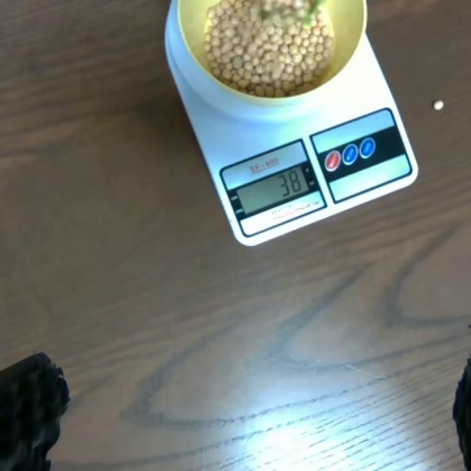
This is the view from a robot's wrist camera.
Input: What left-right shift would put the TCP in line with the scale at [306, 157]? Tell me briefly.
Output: That's 32 millimeters right.
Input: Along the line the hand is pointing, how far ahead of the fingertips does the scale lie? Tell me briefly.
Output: 243 millimeters or so.
